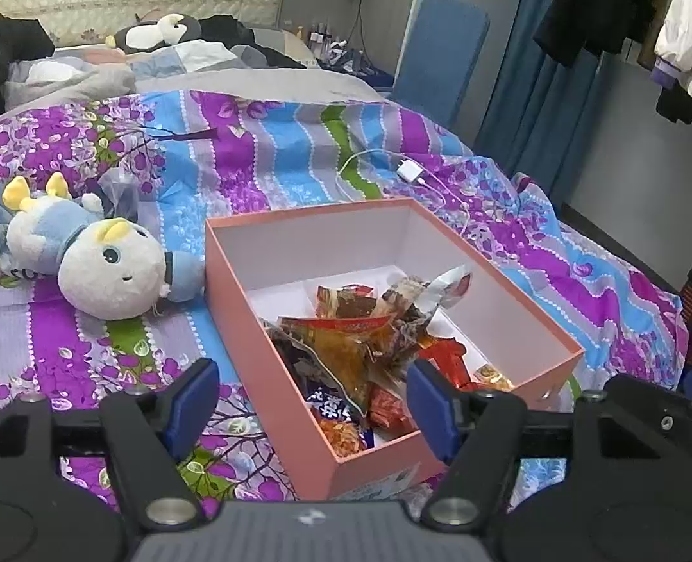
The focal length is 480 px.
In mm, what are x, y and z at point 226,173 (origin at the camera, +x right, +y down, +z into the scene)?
(-211, -190, 820)

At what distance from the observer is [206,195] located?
78.9cm

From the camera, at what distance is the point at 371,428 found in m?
0.477

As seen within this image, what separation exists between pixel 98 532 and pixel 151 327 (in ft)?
1.727

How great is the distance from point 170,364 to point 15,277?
0.868 feet

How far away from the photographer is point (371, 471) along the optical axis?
1.168 feet

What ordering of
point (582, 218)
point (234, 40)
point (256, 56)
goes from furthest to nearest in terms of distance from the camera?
point (582, 218) > point (234, 40) > point (256, 56)

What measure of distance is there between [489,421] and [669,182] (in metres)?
2.440

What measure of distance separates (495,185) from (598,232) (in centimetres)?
162.5

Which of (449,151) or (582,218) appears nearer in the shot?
(449,151)

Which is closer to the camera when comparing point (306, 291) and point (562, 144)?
point (306, 291)

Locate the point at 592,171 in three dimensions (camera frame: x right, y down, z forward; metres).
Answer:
(1.321, -0.564, 2.266)

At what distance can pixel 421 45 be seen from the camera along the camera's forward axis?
6.159ft

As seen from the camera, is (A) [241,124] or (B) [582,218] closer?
(A) [241,124]

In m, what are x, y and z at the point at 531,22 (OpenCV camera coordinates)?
(1.000, -1.343, 2.129)

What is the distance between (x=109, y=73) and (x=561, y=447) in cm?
110.9

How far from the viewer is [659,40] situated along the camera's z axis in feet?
3.149

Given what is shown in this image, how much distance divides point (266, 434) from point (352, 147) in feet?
2.197

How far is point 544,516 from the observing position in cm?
5.8

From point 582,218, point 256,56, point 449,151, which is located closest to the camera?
point 449,151

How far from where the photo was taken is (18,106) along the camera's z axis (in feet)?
2.399

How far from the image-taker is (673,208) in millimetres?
1927

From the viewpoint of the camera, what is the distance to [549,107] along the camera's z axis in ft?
7.260
